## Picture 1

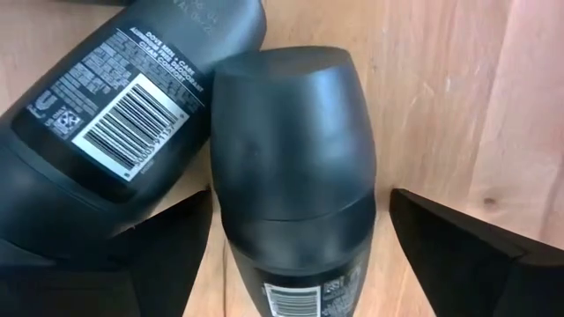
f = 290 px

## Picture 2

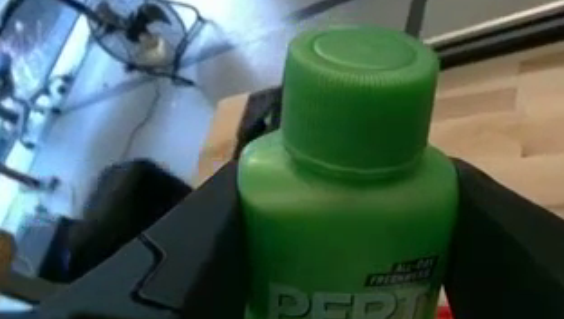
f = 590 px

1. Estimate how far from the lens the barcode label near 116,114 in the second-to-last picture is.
2.7 in
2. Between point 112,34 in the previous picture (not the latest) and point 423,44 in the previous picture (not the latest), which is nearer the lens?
point 112,34 in the previous picture (not the latest)
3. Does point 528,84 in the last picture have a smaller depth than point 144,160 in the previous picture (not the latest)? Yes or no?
no
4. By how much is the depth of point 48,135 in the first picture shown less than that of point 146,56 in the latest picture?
142.4 in
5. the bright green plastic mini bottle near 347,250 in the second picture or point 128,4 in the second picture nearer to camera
the bright green plastic mini bottle near 347,250 in the second picture
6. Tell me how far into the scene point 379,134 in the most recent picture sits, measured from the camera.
3.4 in
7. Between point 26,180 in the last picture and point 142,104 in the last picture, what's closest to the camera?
point 142,104 in the last picture
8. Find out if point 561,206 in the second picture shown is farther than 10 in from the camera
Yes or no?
yes
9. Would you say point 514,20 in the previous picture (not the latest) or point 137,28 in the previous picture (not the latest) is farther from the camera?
point 514,20 in the previous picture (not the latest)
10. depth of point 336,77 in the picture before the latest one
2.7 in
